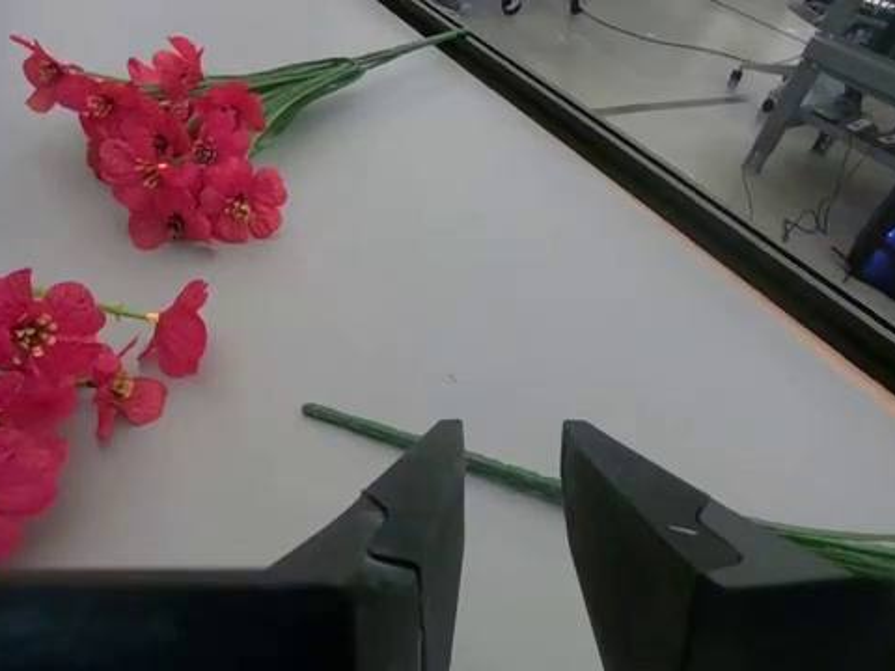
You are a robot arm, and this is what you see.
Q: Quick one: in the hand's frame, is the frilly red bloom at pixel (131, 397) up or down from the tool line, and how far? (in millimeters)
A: 24 millimeters down.
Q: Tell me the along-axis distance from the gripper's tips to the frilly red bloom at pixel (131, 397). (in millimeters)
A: 65 millimeters forward.
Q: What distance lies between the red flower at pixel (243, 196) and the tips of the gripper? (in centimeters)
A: approx 18.7 centimeters
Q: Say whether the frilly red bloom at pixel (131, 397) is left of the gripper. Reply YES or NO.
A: YES
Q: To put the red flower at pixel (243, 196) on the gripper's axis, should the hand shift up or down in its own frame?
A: Up.
